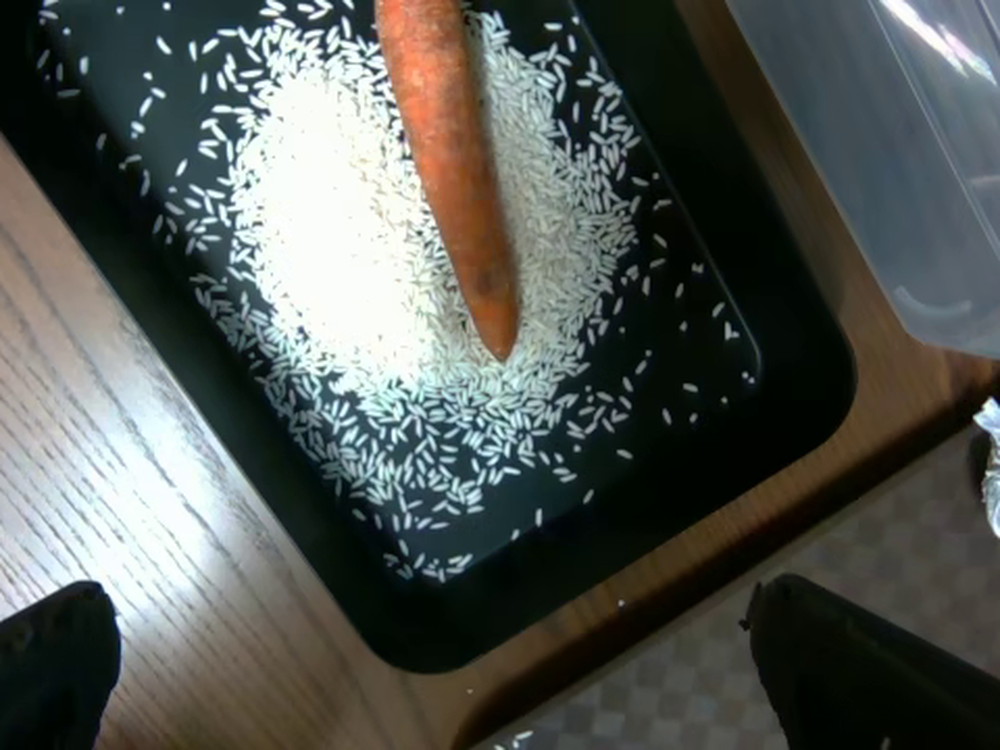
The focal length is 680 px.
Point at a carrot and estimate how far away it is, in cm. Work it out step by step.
Pixel: (421, 34)
Edges: (424, 184), (495, 168)
Span in pixels = sqrt((495 - 424)^2 + (184 - 168)^2) = 73 px
Real span ≈ 2.4 cm
Distance = focal length * real span / span in pixels = 680 * 2.4 / 73 = 22.4 cm
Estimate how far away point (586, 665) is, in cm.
27.6
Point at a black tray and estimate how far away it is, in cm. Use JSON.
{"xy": [432, 623], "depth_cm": 25.1}
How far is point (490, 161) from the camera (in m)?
0.226
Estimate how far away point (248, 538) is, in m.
0.258
